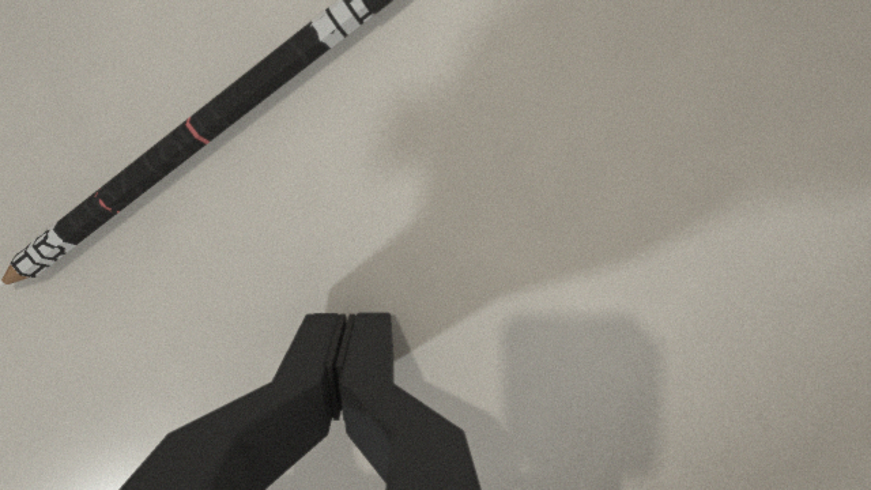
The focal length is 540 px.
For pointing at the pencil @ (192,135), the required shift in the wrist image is up.
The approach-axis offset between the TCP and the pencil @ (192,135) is 0.012 meters.
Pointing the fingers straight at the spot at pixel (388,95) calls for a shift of 0.012 meters right and 0.063 meters up.
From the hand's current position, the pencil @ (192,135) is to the left.
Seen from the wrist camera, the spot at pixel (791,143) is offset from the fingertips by 0.114 meters right.
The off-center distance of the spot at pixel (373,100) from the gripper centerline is 0.008 meters right.
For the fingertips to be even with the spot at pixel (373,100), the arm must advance 0.019 meters.
